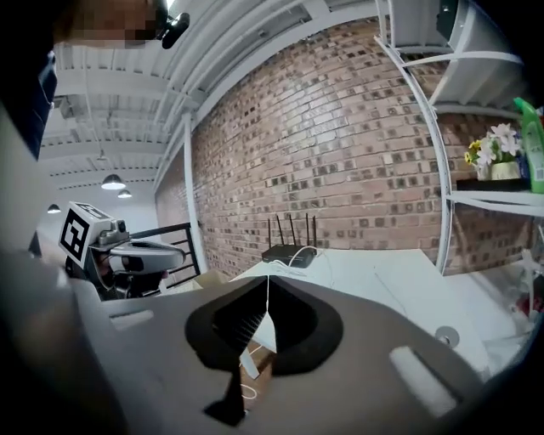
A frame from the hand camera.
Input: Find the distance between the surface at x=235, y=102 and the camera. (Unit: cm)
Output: 95.9 cm.
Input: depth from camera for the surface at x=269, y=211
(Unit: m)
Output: 0.907 m.
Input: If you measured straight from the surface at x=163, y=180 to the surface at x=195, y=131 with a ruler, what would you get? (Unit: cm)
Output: 247.0 cm.
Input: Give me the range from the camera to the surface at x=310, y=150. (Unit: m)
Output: 0.673 m.
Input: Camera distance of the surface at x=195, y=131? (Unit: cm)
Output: 148.3 cm.
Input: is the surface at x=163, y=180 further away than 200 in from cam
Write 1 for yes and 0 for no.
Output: 0
